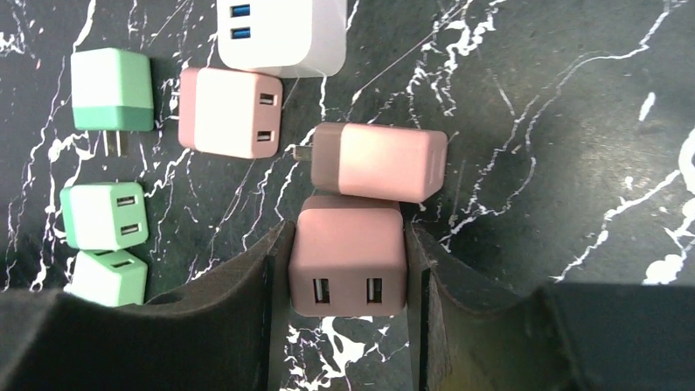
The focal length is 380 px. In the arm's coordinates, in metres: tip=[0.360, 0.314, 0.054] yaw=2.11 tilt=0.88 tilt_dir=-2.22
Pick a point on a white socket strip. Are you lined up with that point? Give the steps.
White socket strip: pixel (280, 19)
Going straight down, the gripper lands at: (351, 229)
Gap right in the image ≈ -0.033 m
Gap up in the image ≈ 0.085 m
Image right, in the arm's axes = (cos(yaw), sin(yaw)) = (cos(2.11), sin(2.11)) = (-0.513, 0.858)
Image up, in the arm's axes = (-sin(yaw), cos(yaw)) = (-0.858, -0.513)
Move = gap right · image right + gap up · image up = -0.033 · (-0.513, 0.858) + 0.085 · (-0.858, -0.513) = (-0.056, -0.072) m
Target = tip + move = (0.360, 0.314) + (-0.056, -0.072) = (0.304, 0.242) m
Distance to move = √((-0.056)² + (-0.072)²) = 0.091 m
Lined up (within 0.02 m)? 0.091 ≥ 0.02, so no
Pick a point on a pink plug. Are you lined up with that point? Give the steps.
Pink plug: pixel (350, 268)
Going straight down, the gripper lands at: (351, 229)
Gap right in the image ≈ 0.012 m
Gap up in the image ≈ -0.007 m
Image right, in the arm's axes = (cos(yaw), sin(yaw)) = (cos(2.11), sin(2.11)) = (-0.513, 0.858)
Image up, in the arm's axes = (-sin(yaw), cos(yaw)) = (-0.858, -0.513)
Move = gap right · image right + gap up · image up = 0.012 · (-0.513, 0.858) + (-0.007) · (-0.858, -0.513) = (0.000, 0.014) m
Target = tip + move = (0.360, 0.314) + (0.000, 0.014) = (0.360, 0.328) m
Distance to move = √(0.000² + 0.014²) = 0.014 m
Lined up (within 0.02 m)? 0.014 < 0.02, so yes
